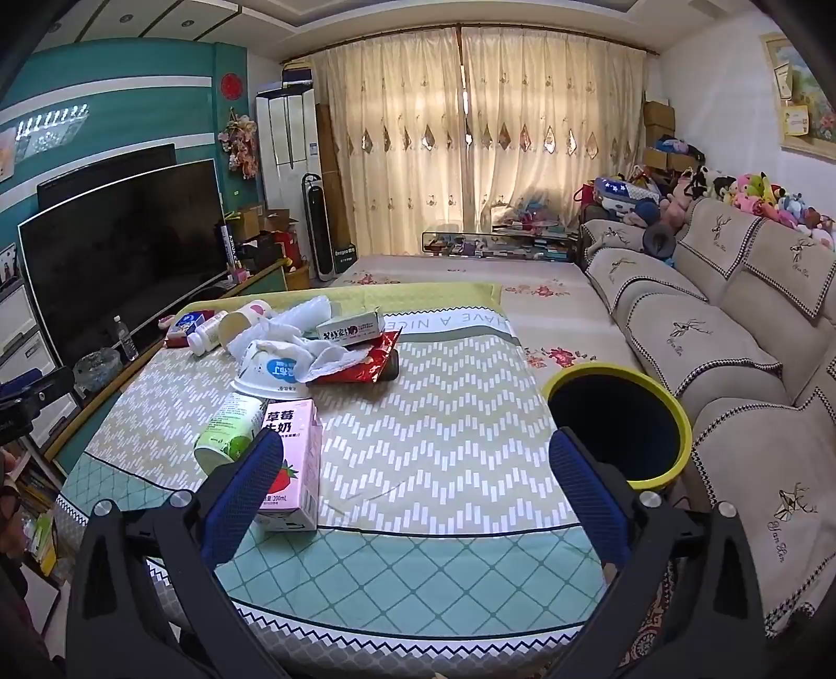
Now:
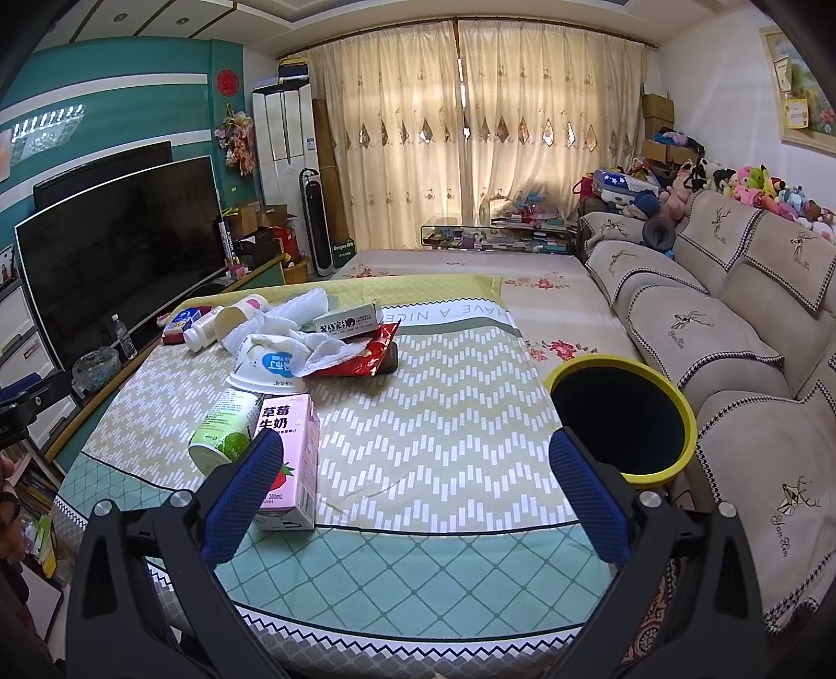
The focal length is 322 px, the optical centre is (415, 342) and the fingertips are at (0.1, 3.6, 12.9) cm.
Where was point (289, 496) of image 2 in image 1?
[292, 498]
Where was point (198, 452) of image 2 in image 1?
[203, 454]
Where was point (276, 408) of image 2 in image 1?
[280, 413]
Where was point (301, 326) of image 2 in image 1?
[304, 333]
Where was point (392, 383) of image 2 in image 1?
[393, 390]
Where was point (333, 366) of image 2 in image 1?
[336, 373]
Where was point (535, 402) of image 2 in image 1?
[532, 409]
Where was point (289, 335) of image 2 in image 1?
[292, 341]
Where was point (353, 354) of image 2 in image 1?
[355, 361]
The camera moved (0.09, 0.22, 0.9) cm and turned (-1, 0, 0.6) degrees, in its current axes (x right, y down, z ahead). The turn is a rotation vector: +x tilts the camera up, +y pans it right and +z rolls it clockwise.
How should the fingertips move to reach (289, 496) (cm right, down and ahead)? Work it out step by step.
In image 1: (292, 498)
Lens distortion: too large to triangulate
Estimated depth ≈ 18.8 cm
Right of the camera ≈ -8.5 cm
Down from the camera ≈ 10.4 cm
Offset = (right, down, depth) - fingertips = (-8.5, 10.4, 18.8) - (0.1, 3.6, 12.9) = (-8.6, 6.8, 5.9) cm
Between the fingers? no
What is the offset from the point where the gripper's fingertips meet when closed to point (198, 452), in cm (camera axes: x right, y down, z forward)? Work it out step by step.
In image 1: (203, 454)
Lens distortion: too large to triangulate
Estimated depth ≈ 21.1 cm
Right of the camera ≈ -18.0 cm
Down from the camera ≈ 9.2 cm
Offset = (right, down, depth) - fingertips = (-18.0, 9.2, 21.1) - (0.1, 3.6, 12.9) = (-18.1, 5.6, 8.2) cm
Between the fingers? no
